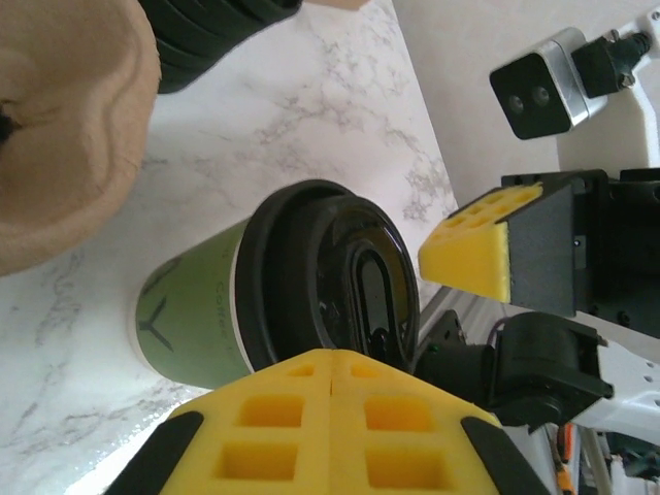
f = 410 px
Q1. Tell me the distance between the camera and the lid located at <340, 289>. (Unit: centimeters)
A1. The camera is 12.8 cm from the lid located at <340, 289>.

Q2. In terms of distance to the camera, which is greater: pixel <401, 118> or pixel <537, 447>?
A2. That's pixel <537, 447>.

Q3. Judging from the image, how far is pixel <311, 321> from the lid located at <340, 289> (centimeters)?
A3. About 1.8 cm, straight-line.

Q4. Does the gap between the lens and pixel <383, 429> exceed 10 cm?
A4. No

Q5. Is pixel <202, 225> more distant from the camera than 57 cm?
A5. No

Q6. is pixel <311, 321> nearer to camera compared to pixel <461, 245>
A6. Yes

